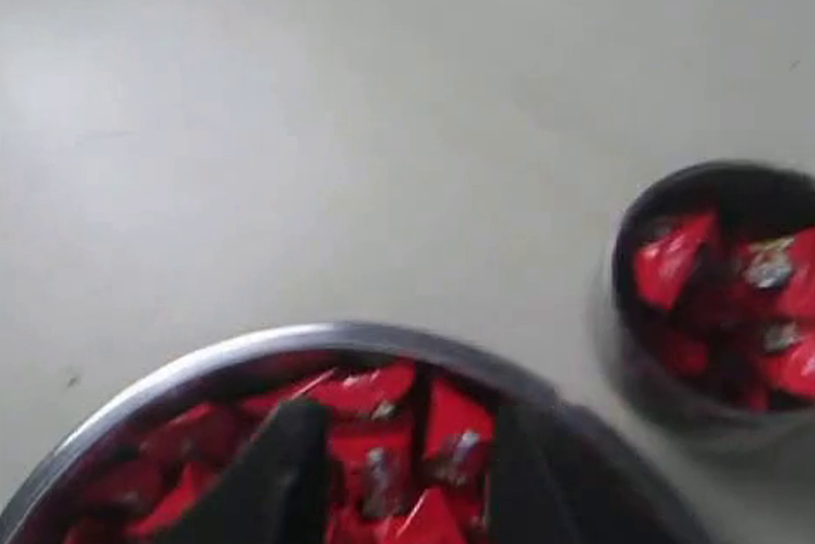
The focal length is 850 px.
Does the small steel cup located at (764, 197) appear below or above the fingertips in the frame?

above

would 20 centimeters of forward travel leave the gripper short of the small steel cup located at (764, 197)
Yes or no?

no

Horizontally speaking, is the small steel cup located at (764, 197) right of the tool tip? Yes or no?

yes

